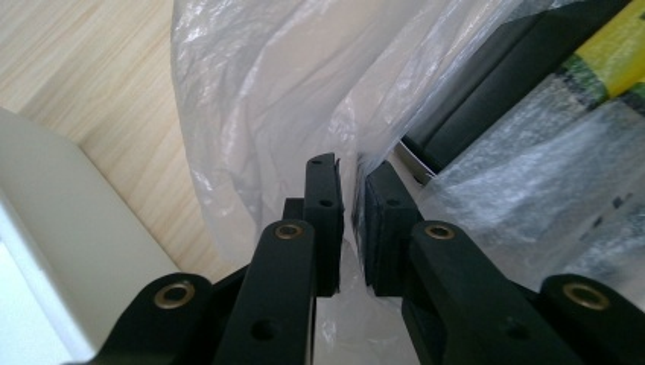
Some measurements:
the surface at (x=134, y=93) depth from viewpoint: 20.0cm
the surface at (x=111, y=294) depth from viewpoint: 10.3cm
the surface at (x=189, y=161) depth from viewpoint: 17.8cm
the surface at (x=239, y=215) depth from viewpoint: 16.3cm
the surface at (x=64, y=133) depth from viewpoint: 20.7cm
